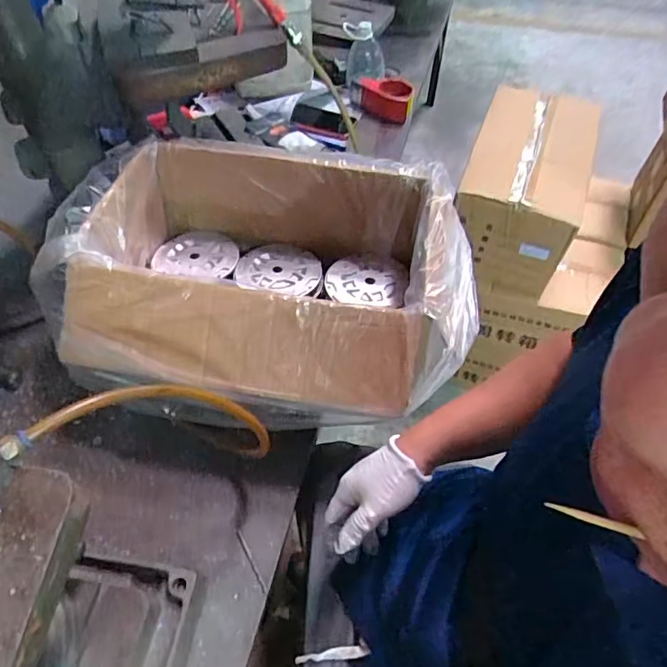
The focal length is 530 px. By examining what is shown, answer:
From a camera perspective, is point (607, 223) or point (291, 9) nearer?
point (291, 9)

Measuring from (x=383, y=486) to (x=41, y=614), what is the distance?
0.297 m

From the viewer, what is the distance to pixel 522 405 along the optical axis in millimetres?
511

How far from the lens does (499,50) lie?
7.646ft

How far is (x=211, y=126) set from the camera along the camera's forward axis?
1.056 m

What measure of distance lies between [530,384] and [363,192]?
0.402m

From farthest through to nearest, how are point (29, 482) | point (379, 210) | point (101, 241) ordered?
point (379, 210), point (101, 241), point (29, 482)

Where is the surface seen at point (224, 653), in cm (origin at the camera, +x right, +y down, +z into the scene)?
(-12.3, 36.2, 60.1)

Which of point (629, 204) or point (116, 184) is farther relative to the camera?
point (629, 204)

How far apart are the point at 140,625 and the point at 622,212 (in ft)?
4.310

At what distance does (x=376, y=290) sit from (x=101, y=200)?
40.6 centimetres

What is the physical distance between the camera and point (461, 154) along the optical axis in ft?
7.214

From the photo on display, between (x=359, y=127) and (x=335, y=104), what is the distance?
0.098 metres

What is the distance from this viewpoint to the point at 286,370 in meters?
0.615

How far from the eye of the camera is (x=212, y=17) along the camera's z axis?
81.0 cm

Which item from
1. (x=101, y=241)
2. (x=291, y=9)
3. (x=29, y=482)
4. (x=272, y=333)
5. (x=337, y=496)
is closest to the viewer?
(x=29, y=482)

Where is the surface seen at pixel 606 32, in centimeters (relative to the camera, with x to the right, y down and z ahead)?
(119.3, -131.4, 231.8)

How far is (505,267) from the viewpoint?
1.154m

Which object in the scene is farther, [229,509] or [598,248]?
[598,248]

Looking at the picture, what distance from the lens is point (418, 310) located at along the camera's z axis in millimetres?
590

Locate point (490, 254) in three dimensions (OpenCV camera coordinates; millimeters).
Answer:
(338, -170, 1143)

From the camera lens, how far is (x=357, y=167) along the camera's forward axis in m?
0.761

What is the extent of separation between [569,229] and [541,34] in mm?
1805
